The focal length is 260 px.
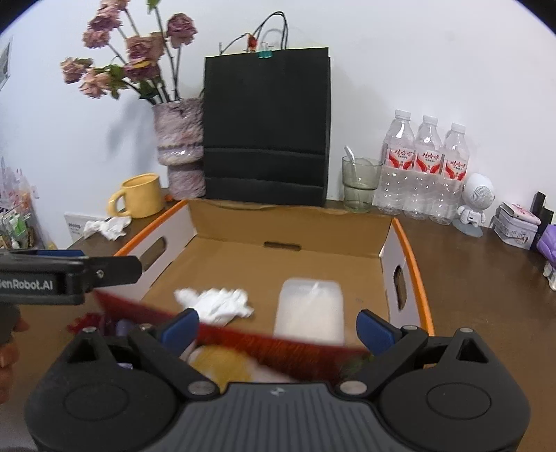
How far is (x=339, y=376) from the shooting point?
0.189 meters

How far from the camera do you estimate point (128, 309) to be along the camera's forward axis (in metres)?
0.211

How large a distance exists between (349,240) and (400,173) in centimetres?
22.3

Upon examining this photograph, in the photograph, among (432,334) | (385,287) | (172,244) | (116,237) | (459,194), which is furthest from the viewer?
(459,194)

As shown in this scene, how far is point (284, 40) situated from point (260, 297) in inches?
20.86

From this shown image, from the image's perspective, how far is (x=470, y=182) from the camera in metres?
0.428

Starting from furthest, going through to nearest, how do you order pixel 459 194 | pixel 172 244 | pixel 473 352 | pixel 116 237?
pixel 459 194
pixel 116 237
pixel 172 244
pixel 473 352

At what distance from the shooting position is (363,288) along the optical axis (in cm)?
32.7

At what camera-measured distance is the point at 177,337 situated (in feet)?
0.337

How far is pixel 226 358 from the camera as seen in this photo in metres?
0.177

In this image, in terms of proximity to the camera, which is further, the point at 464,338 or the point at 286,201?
the point at 286,201

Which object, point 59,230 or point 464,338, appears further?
point 59,230

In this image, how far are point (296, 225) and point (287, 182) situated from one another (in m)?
0.140

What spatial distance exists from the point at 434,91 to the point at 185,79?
595 mm

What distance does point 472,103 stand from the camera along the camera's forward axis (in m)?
0.376

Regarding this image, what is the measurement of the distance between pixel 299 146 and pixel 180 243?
271 millimetres

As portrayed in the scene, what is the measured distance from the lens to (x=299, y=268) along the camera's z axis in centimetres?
36.3

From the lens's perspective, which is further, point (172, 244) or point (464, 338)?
point (172, 244)

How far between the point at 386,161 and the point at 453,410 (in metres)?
0.516

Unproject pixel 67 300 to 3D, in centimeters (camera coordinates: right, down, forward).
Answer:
(-10.8, 2.5, 9.7)

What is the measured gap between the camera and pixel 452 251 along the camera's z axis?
40.5cm

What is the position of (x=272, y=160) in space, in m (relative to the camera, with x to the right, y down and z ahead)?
(-0.012, -0.172, 0.473)

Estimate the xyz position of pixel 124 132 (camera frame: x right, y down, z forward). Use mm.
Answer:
(-491, -373, 654)
